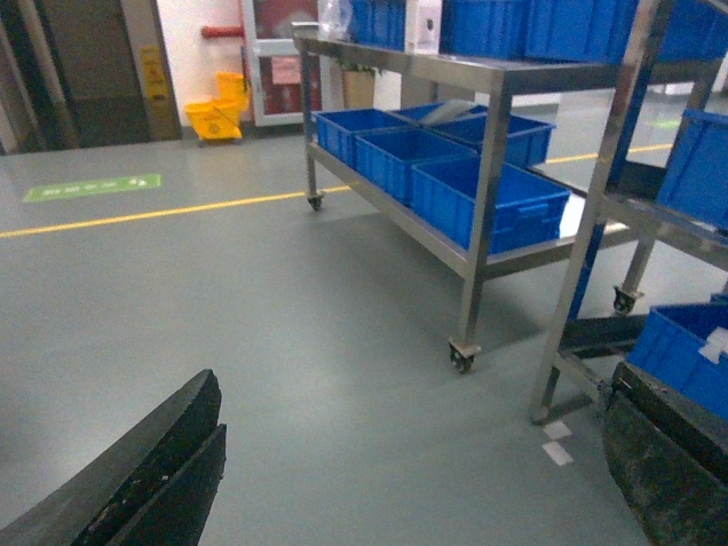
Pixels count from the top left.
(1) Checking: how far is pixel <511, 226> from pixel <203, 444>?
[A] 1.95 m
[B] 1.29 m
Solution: [B]
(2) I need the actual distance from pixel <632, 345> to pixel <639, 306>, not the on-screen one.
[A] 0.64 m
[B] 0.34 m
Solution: [A]
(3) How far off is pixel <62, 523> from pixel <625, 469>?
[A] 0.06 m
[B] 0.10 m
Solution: [B]
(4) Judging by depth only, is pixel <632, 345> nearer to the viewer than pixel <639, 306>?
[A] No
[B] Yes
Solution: [B]
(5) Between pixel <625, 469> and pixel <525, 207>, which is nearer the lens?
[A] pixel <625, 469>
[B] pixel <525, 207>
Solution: [A]
